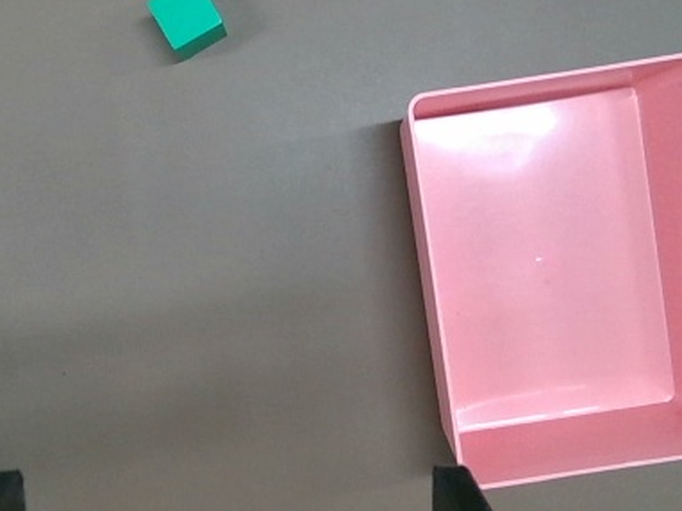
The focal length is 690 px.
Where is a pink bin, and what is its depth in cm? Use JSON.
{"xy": [431, 274], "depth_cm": 57.0}
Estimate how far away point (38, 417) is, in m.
0.658
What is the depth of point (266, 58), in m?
0.636
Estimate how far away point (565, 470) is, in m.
0.556
